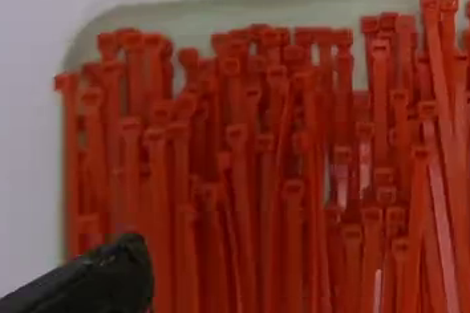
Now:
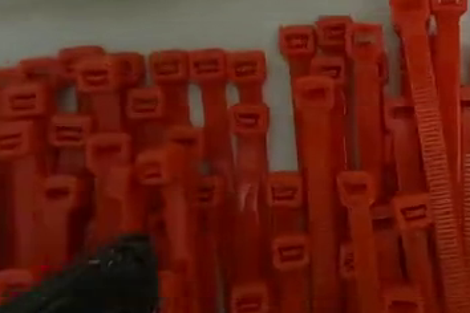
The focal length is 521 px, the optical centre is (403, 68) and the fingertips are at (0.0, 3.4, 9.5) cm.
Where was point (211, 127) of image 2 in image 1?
[323, 67]
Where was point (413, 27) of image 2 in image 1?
[431, 17]
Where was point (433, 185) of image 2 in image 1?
[438, 96]
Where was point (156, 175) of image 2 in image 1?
[301, 85]
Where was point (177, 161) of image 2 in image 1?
[310, 79]
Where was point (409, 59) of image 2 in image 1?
[428, 33]
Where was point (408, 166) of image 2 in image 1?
[426, 87]
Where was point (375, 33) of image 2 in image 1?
[410, 21]
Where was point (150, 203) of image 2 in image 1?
[296, 102]
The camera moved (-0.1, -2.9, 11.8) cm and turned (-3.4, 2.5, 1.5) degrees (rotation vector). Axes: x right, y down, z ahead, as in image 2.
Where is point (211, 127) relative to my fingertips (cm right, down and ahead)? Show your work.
Match in image 1: (323, 67)
Lens distortion: small
Corrected for the turn = (323, 67) rotated by (3.4, -2.5, -1.5) degrees = (299, 38)
Shift in y = 38 − 127 = -89 px
Pixels from centre = 38 − 68 = -30 px
Depth = (focal length × move down − pixels from centre × move ahead) ÷ shift = (521 × (-2.9) − (-30) × 11.8) ÷ (-89) = (-1510.9 − (-354)) ÷ (-89) = -1156.9 ÷ (-89) = 13.0 cm
Right of the camera = (x − centre x) × depth ÷ focal length = (211 − 403) × 13.0 ÷ 521 = -4.8 cm
Down from the camera = (y − centre y) × depth ÷ focal length = (127 − 68) × 13.0 ÷ 521 = 1.5 cm
Offset = (right, down, depth) − fingertips = (-4.8, 1.5, 13.0) − (0.0, 3.4, 9.5) = (-4.8, -1.9, 3.5) cm
Would closing now pinch that exact spot? no
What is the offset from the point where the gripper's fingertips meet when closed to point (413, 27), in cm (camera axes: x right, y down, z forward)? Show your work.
Match in image 1: (431, 17)
Lens distortion: small
Corrected for the turn = (431, 17) rotated by (3.4, -2.5, -1.5) degrees = (407, -15)
Shift in y = -15 − 27 = -42 px
Pixels from centre = -15 − 68 = -83 px
Depth = (focal length × move down − pixels from centre × move ahead) ÷ shift = (521 × (-2.9) − (-83) × 11.8) ÷ (-42) = (-1510.9 − (-979.4)) ÷ (-42) = -531.5 ÷ (-42) = 12.7 cm
Right of the camera = (x − centre x) × depth ÷ focal length = (413 − 403) × 12.7 ÷ 521 = 0.2 cm
Down from the camera = (y − centre y) × depth ÷ focal length = (27 − 68) × 12.7 ÷ 521 = -1.0 cm
Offset = (right, down, depth) − fingertips = (0.2, -1.0, 12.7) − (0.0, 3.4, 9.5) = (0.2, -4.4, 3.2) cm
Would closing now pinch that exact spot? no
